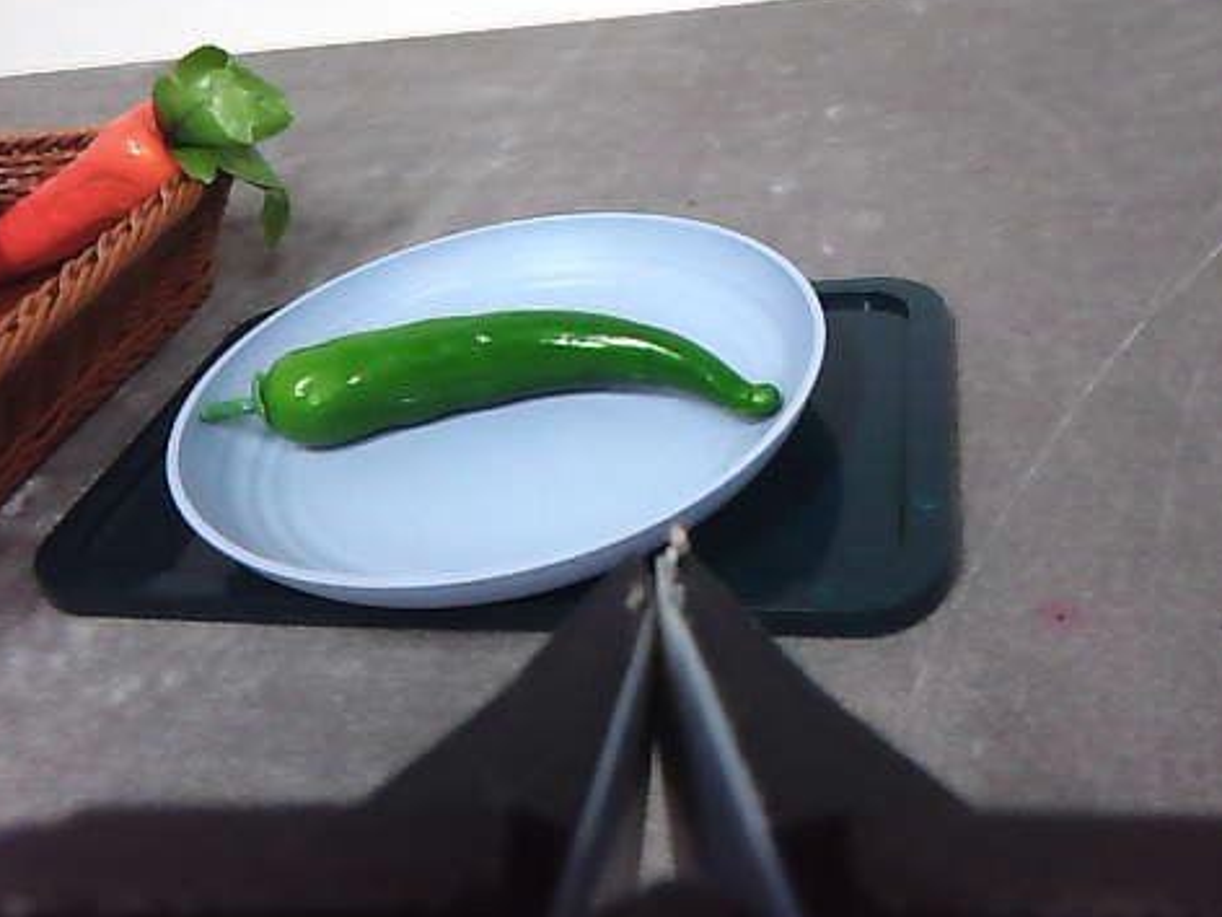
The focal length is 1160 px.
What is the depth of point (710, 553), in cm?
31.3
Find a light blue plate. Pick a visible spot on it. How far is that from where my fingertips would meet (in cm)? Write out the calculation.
Where the fingertips would meet: pixel (666, 637), depth: about 12.3 cm
Light blue plate: pixel (495, 503), depth: about 33.9 cm
Forward = object depth - fingertip depth = 33.9 - 12.3 = 21.6 cm
Right of the fingertips: about -4.8 cm
Down from the fingertips: about 1.3 cm
Straight-line distance = sqrt(forward^2 + right^2 + down^2) = sqrt(21.6^2 + (-4.8)^2 + 1.3^2) = 22.2 cm
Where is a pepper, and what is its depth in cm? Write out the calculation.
Pixel: (353, 387)
Opposite edges: (255, 387), (718, 359)
Apparent size = sqrt((718 - 255)^2 + (387 - 359)^2) = 464 px
True size: about 14.3 cm
Distance = focal length * true size / apparent size = 1160 * 14.3 / 464 = 35.8 cm
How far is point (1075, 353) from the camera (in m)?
0.367
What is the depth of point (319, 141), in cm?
64.5
